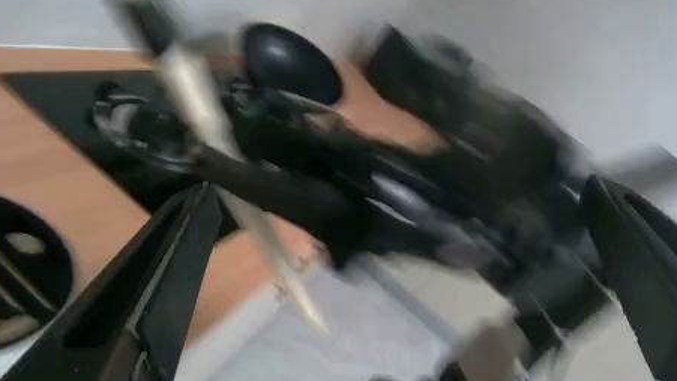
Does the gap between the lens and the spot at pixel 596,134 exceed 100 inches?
No.
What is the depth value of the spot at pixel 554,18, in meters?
Estimated at 1.817 meters.
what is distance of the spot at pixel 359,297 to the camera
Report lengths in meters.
That's 2.034 meters.
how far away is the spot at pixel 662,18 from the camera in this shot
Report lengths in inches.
Somewhere near 66.2 inches.
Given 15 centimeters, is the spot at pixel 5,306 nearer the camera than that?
No.
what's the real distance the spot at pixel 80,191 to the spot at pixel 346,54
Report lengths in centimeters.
roughly 137.3 centimeters
